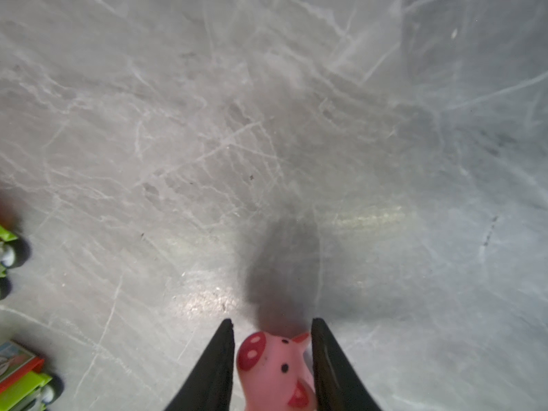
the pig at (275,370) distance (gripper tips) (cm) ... 1.2
